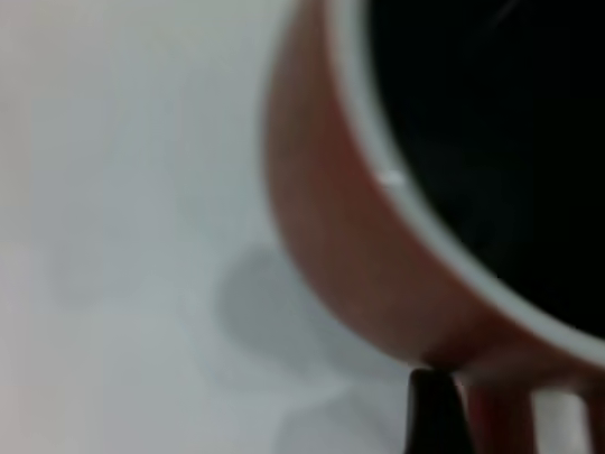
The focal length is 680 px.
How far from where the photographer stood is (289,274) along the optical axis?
163mm

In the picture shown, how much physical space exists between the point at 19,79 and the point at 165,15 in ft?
0.12

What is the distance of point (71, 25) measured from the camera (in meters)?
0.16

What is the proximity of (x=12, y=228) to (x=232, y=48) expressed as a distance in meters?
0.07

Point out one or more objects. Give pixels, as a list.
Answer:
- handle (498,437)

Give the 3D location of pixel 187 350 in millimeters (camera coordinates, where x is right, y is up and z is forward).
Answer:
(-26, -28, 158)

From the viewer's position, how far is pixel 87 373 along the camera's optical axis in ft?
0.51

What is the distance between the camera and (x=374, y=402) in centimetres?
16.2

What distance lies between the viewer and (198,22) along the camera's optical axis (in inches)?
6.45

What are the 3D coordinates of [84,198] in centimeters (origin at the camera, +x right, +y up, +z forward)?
(-5.0, 0.6, 15.8)

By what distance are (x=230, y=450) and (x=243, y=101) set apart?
3.22 inches

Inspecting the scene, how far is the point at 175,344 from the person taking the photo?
6.21 inches

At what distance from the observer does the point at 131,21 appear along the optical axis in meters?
0.16

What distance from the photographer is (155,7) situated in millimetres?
163
